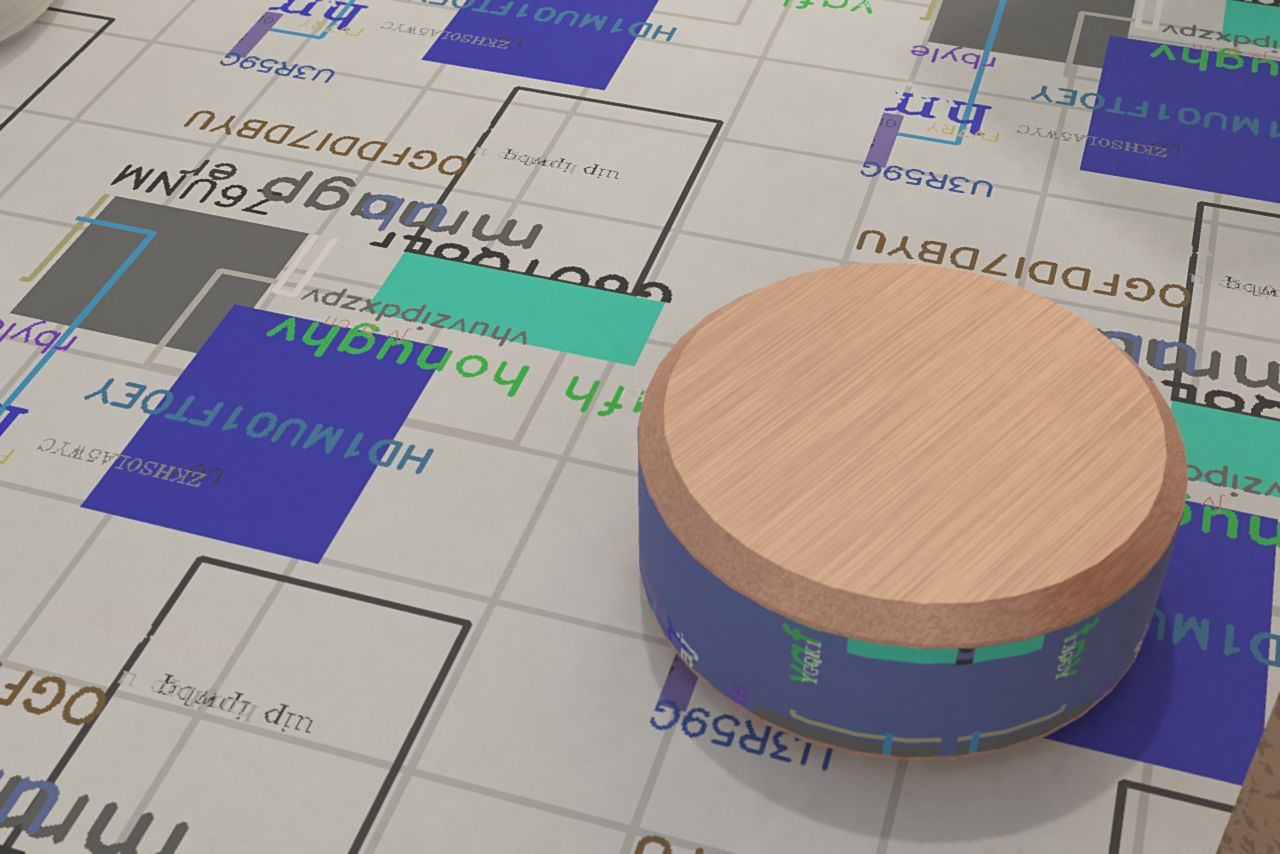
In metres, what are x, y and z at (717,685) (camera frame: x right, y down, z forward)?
(0.012, 0.040, 0.268)

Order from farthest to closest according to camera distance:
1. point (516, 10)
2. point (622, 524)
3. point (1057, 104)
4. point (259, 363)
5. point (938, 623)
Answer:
1. point (516, 10)
2. point (1057, 104)
3. point (259, 363)
4. point (622, 524)
5. point (938, 623)

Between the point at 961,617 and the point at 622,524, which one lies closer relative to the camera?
the point at 961,617

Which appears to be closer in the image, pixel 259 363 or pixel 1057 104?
pixel 259 363

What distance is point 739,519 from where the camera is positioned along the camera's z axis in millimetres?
253

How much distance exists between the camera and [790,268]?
353mm

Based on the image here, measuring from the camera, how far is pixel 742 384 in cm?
27.5

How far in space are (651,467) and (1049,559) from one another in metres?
0.061

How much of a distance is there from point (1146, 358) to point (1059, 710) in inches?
3.84

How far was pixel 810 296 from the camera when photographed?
291mm

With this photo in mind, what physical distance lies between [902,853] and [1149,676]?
0.054m

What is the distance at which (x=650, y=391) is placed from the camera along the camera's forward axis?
0.278m

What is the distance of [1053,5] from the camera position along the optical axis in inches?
16.90

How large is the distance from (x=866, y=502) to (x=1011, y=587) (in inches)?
0.99

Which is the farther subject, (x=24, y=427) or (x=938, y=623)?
(x=24, y=427)

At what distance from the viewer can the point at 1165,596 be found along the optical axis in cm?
28.9

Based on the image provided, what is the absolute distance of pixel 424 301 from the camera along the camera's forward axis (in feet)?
1.135

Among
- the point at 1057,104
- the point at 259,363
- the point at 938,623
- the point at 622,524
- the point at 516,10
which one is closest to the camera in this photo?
the point at 938,623

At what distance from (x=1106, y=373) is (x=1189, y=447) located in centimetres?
4.7

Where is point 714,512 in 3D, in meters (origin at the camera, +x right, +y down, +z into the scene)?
(0.011, 0.013, 0.254)

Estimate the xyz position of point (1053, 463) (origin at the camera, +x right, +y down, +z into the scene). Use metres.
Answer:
(0.062, 0.005, 0.262)

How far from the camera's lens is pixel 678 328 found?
340mm

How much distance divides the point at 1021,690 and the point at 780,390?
0.059m
